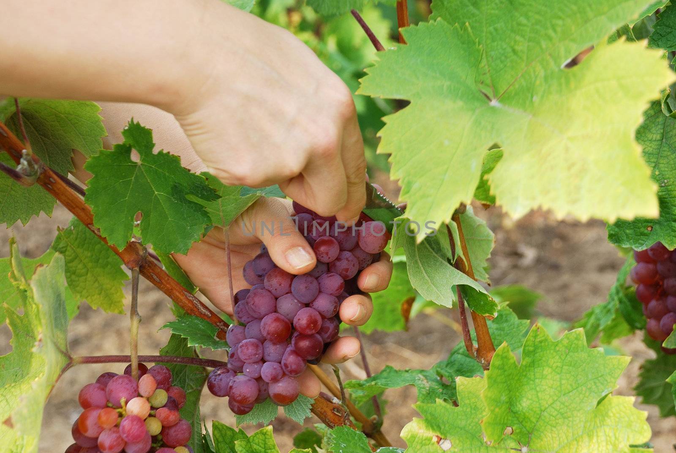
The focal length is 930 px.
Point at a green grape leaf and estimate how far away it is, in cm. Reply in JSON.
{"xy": [535, 404], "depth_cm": 51.5}
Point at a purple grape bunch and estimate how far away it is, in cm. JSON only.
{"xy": [292, 311], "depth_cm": 55.4}
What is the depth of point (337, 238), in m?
0.57
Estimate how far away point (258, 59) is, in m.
0.47
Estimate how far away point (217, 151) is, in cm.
48.2
